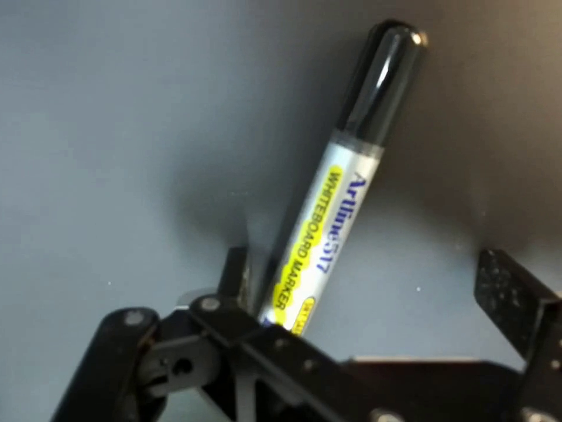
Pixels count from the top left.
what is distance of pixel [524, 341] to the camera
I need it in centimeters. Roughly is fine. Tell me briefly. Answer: I'd estimate 13 centimetres.
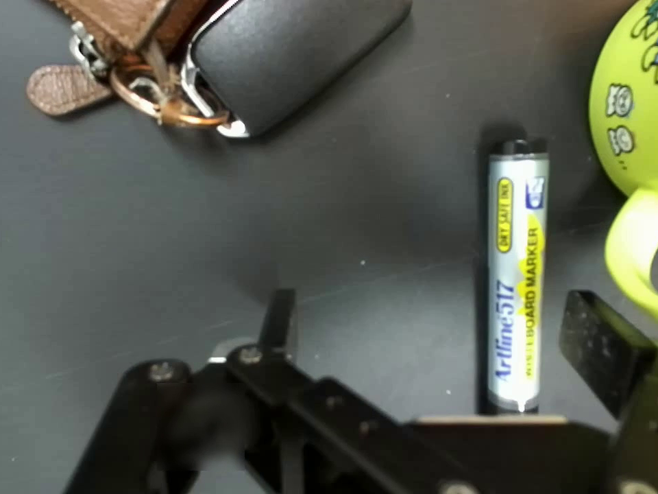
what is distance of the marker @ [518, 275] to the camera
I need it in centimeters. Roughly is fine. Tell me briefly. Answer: I'd estimate 16 centimetres.
